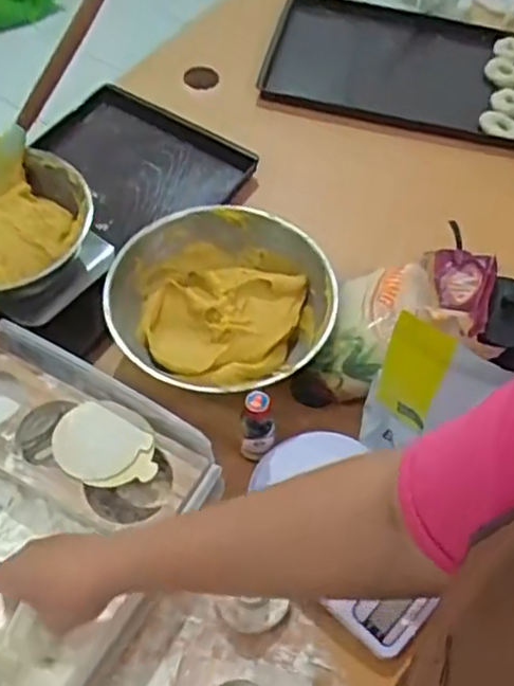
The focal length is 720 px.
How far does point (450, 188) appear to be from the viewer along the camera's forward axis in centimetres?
107.3

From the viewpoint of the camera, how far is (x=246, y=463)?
2.255ft

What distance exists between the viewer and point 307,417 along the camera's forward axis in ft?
2.29

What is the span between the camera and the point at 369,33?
3.500 ft

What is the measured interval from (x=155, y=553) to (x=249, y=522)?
0.240ft

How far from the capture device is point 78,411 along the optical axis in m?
0.66

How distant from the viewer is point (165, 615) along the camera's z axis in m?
0.60

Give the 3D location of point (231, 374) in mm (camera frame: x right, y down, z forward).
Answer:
(-26, 32, 715)

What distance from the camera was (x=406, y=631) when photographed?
0.58m

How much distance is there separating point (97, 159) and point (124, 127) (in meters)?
0.06

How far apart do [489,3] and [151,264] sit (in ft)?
2.50

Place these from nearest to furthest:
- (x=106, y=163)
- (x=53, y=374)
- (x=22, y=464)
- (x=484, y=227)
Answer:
1. (x=22, y=464)
2. (x=53, y=374)
3. (x=106, y=163)
4. (x=484, y=227)

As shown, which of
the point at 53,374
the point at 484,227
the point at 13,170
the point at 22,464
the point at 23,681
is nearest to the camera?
the point at 23,681

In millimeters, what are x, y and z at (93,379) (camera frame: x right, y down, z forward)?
(-153, 35, 678)

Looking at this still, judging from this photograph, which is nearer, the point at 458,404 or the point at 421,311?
the point at 458,404

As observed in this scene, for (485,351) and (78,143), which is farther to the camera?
(78,143)

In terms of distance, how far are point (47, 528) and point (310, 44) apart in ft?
2.69

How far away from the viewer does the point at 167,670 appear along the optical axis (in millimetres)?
578

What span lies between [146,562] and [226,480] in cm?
21.4

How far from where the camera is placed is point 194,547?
1.553 ft

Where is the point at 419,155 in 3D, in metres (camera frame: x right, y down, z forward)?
(0.225, -0.258, 1.008)

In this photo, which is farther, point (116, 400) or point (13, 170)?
point (13, 170)

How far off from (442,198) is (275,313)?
481 millimetres
